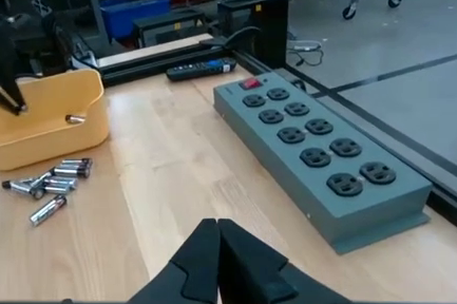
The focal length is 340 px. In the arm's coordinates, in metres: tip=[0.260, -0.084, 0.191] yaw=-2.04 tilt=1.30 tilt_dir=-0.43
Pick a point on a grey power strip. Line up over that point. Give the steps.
Grey power strip: at (317, 153)
Where the gripper would land: below the image
Gap right in the image ≈ 0.115 m
Gap up in the image ≈ 0.239 m
Image right, in the arm's axes = (cos(yaw), sin(yaw)) = (cos(-2.04), sin(-2.04)) = (-0.452, -0.892)
Image up, in the arm's axes = (-sin(yaw), cos(yaw)) = (0.892, -0.452)
Move = gap right × image right + gap up × image up = 0.115 × (-0.452, -0.892) + 0.239 × (0.892, -0.452) = (0.161, -0.211) m
Goal = tip + move = (0.260, -0.084) + (0.161, -0.211) = (0.421, -0.295) m
Distance to move = √(0.161² + (-0.211)²) = 0.265 m
Lined up before the move (within 0.02 m)? 0.265 ≥ 0.02, so no
